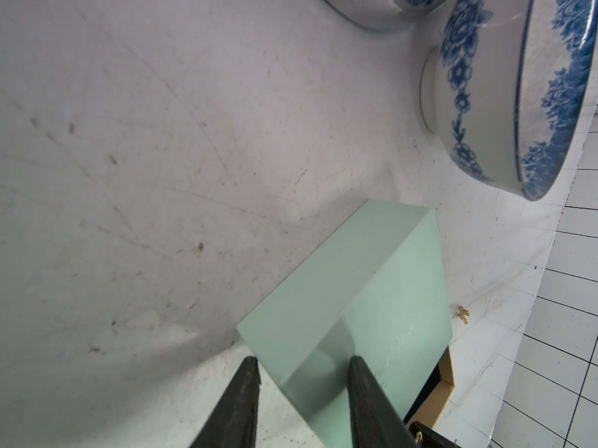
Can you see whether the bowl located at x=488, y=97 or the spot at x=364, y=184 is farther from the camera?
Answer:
spot at x=364, y=184
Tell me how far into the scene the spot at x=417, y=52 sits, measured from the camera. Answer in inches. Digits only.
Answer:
5.4
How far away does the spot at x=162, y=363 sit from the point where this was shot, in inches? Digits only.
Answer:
3.4
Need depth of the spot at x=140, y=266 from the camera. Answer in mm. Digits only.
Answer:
75
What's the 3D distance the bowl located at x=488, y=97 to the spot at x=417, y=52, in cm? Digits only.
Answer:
5.5
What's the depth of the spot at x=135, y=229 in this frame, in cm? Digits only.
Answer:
7.2
